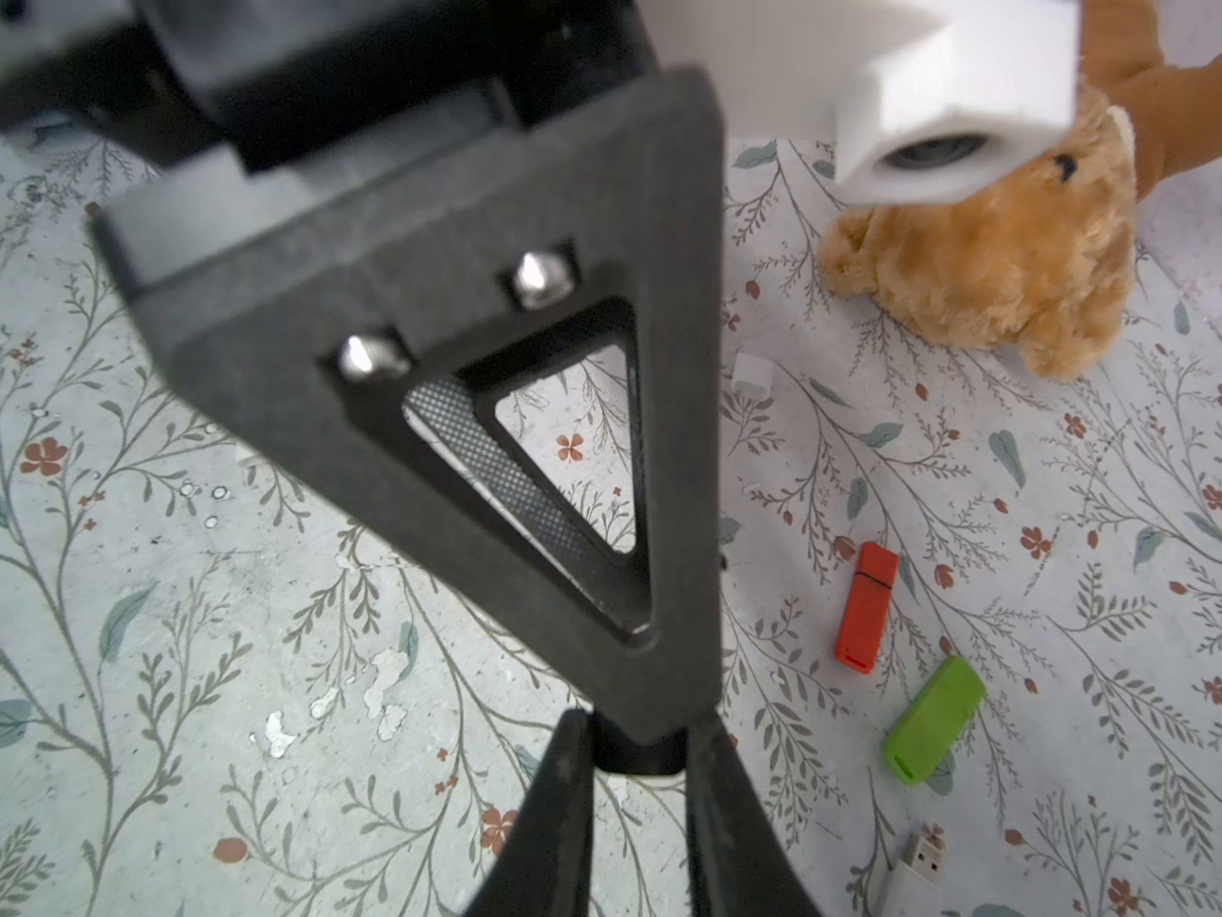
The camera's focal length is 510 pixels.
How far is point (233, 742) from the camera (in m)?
0.191
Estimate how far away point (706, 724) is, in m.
0.086
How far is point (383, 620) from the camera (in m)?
0.212
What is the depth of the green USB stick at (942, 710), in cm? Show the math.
True span ≈ 5.9 cm
Edge pixels: (894, 773), (974, 670)
Apparent span = √((974 − 894)² + (773 − 670)²) = 130 px
Depth = focal length × true span / apparent span = 510 × 5.9 / 130 = 23.1 cm
